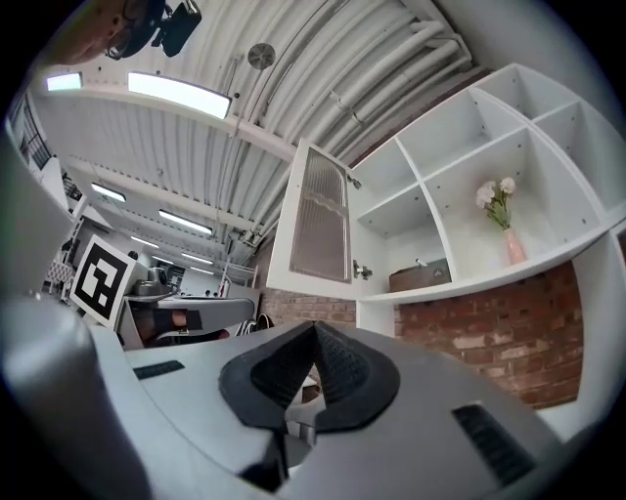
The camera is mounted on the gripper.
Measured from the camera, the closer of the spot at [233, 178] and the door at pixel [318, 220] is the door at pixel [318, 220].
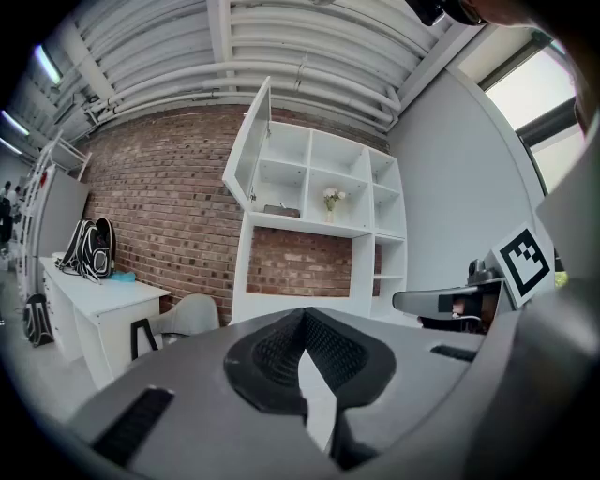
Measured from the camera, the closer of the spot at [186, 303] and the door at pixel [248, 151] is the door at pixel [248, 151].
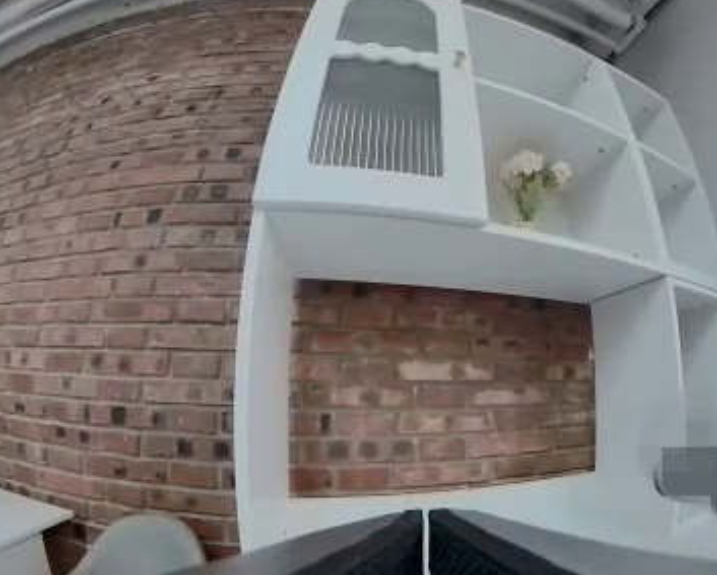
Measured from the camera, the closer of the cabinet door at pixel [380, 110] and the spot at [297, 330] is the cabinet door at pixel [380, 110].
